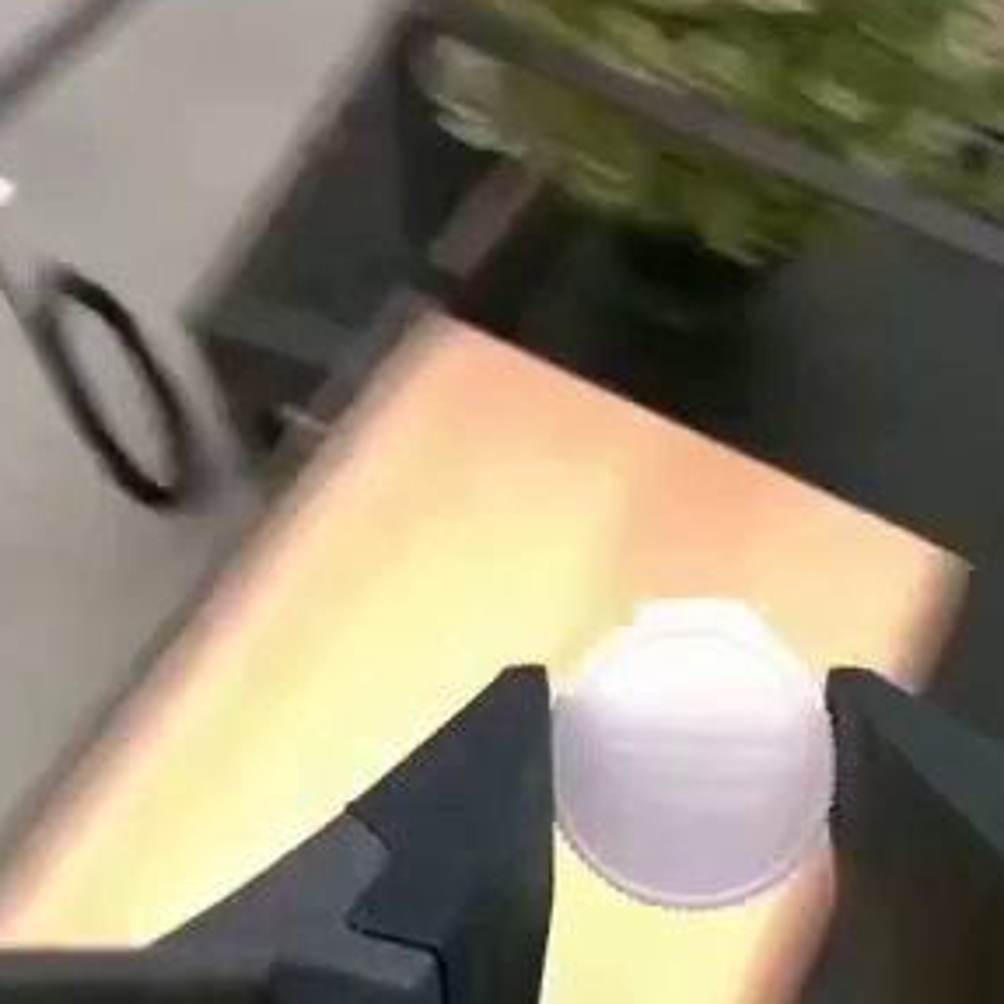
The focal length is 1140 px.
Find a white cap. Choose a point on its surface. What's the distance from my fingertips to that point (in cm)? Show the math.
Where the fingertips would meet: at (692, 737), depth ≈ 11.0 cm
White cap: at (690, 708), depth ≈ 10.2 cm
Forward = object depth - fingertip depth = 10.2 - 11.0 = -0.8 cm
Right of the fingertips ≈ -0.1 cm
Down from the fingertips ≈ -0.4 cm
Distance = √(forward² + right² + down²) = √((-0.8)² + (-0.1)² + (-0.4)²) = 0.9 cm
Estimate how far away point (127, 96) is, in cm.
161.8
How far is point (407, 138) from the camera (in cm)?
88.0
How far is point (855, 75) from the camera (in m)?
0.309
